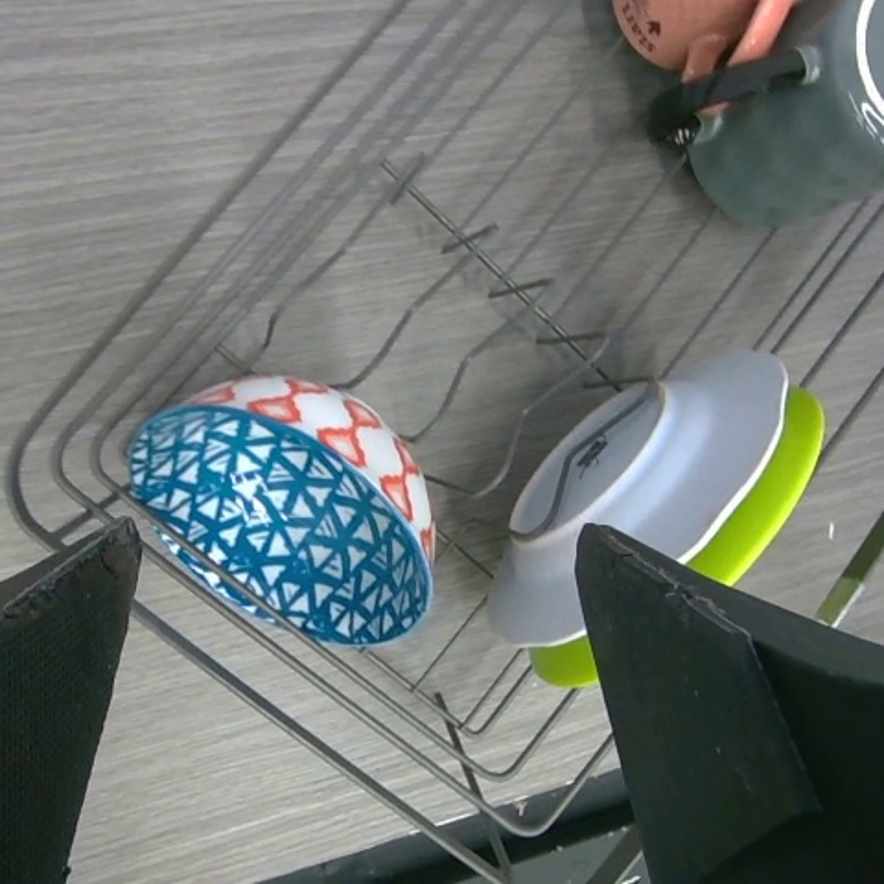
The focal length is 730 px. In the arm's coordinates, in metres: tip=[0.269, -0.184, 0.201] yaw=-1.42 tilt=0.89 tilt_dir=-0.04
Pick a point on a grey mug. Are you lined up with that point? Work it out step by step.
Grey mug: at (855, 105)
Spot straight below the gripper: (283, 486)
Offset right in the image ≈ 0.201 m
Offset up in the image ≈ 0.143 m
Image right, in the arm's axes = (cos(yaw), sin(yaw)) = (cos(-1.42), sin(-1.42)) = (0.150, -0.989)
Image up, in the arm's axes = (-sin(yaw), cos(yaw)) = (0.989, 0.150)
Move = offset right × image right + offset up × image up = 0.201 × (0.150, -0.989) + 0.143 × (0.989, 0.150) = (0.172, -0.177) m
Target = tip + move = (0.269, -0.184) + (0.172, -0.177) = (0.441, -0.361) m
Distance to move = √(0.172² + (-0.177)²) = 0.247 m
Lined up (within 0.02 m)? 0.247 ≥ 0.02, so no
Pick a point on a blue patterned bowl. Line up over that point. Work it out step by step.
Blue patterned bowl: at (266, 501)
Spot straight below the gripper: (283, 486)
Offset right in the image ≈ -0.007 m
Offset up in the image ≈ -0.006 m
Image right, in the arm's axes = (cos(yaw), sin(yaw)) = (cos(-1.42), sin(-1.42)) = (0.150, -0.989)
Image up, in the arm's axes = (-sin(yaw), cos(yaw)) = (0.989, 0.150)
Move = offset right × image right + offset up × image up = -0.007 × (0.150, -0.989) + (-0.006) × (0.989, 0.150) = (-0.007, 0.006) m
Target = tip + move = (0.269, -0.184) + (-0.007, 0.006) = (0.262, -0.178) m
Distance to move = √((-0.007)² + 0.006²) = 0.009 m
Already lined up (within 0.02 m)? 0.009 < 0.02, so yes
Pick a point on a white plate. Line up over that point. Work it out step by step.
White plate: at (680, 461)
Spot straight below the gripper: (283, 486)
Offset right in the image ≈ 0.120 m
Offset up in the image ≈ 0.013 m
Image right, in the arm's axes = (cos(yaw), sin(yaw)) = (cos(-1.42), sin(-1.42)) = (0.150, -0.989)
Image up, in the arm's axes = (-sin(yaw), cos(yaw)) = (0.989, 0.150)
Move = offset right × image right + offset up × image up = 0.120 × (0.150, -0.989) + 0.013 × (0.989, 0.150) = (0.031, -0.117) m
Target = tip + move = (0.269, -0.184) + (0.031, -0.117) = (0.300, -0.301) m
Distance to move = √(0.031² + (-0.117)²) = 0.121 m
Already lined up (within 0.02 m)? 0.121 ≥ 0.02, so no
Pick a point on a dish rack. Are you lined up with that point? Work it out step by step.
Dish rack: at (463, 244)
Spot straight below the gripper: (283, 486)
Offset right in the image ≈ 0.086 m
Offset up in the image ≈ 0.111 m
Image right, in the arm's axes = (cos(yaw), sin(yaw)) = (cos(-1.42), sin(-1.42)) = (0.150, -0.989)
Image up, in the arm's axes = (-sin(yaw), cos(yaw)) = (0.989, 0.150)
Move = offset right × image right + offset up × image up = 0.086 × (0.150, -0.989) + 0.111 × (0.989, 0.150) = (0.123, -0.068) m
Target = tip + move = (0.269, -0.184) + (0.123, -0.068) = (0.392, -0.252) m
Distance to move = √(0.123² + (-0.068)²) = 0.141 m
Lined up (within 0.02 m)? 0.141 ≥ 0.02, so no
